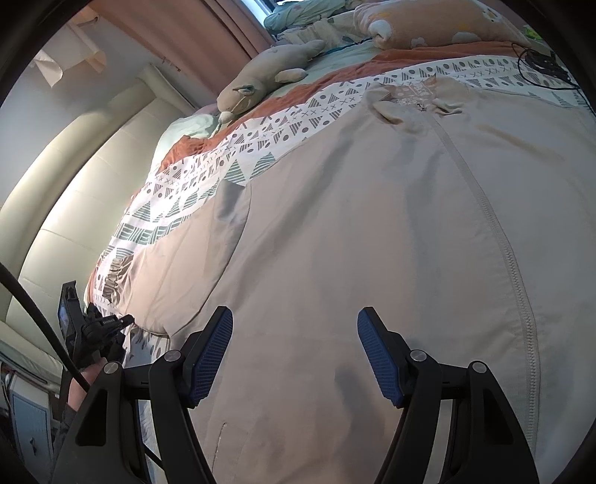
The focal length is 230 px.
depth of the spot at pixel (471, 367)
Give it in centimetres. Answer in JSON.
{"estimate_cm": 6.1}
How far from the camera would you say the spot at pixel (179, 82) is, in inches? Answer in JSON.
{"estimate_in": 43.6}
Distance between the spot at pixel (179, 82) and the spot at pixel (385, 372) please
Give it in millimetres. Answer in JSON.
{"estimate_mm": 1708}
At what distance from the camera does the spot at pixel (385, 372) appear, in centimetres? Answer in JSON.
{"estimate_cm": 7.7}
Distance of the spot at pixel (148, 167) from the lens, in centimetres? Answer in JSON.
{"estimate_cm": 91.9}
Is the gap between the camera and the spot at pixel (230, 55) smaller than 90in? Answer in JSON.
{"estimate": true}
